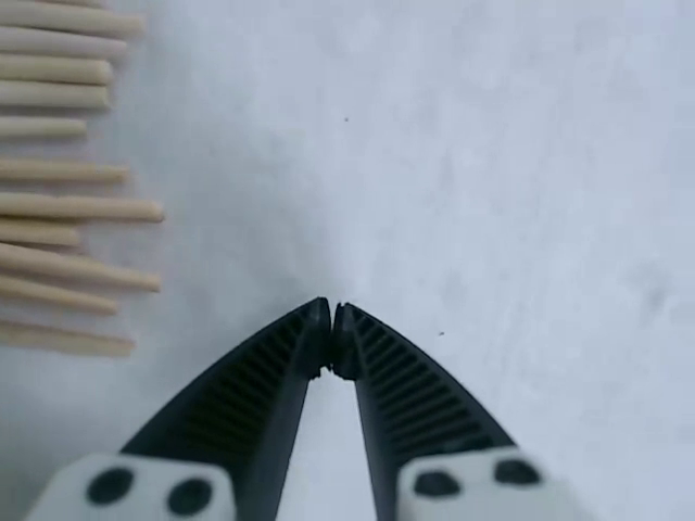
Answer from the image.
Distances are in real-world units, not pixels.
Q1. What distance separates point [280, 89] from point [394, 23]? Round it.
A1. approx. 4 cm

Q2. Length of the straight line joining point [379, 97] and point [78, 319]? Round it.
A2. approx. 10 cm

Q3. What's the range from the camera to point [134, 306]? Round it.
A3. approx. 13 cm

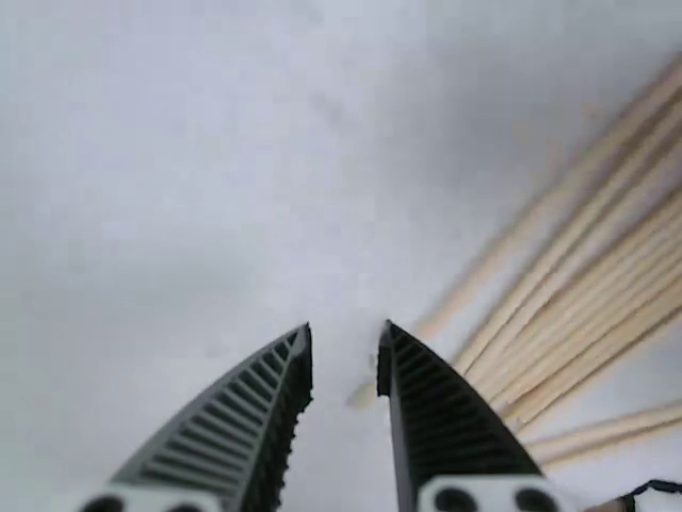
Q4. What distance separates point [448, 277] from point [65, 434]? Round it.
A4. approx. 19 cm

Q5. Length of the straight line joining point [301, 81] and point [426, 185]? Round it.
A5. approx. 6 cm

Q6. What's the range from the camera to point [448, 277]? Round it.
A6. approx. 20 cm

